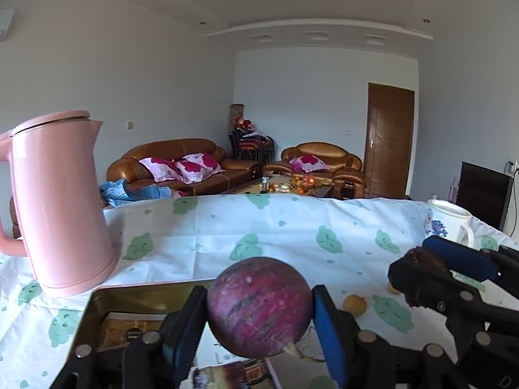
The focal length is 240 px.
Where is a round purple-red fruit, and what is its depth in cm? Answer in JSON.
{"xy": [259, 307], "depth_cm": 9.2}
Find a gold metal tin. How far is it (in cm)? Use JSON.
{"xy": [141, 295], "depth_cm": 21.4}
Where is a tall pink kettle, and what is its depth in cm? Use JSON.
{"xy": [59, 205], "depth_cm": 21.0}
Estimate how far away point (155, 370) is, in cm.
6.3
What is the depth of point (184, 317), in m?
0.088
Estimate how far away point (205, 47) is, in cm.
313.6
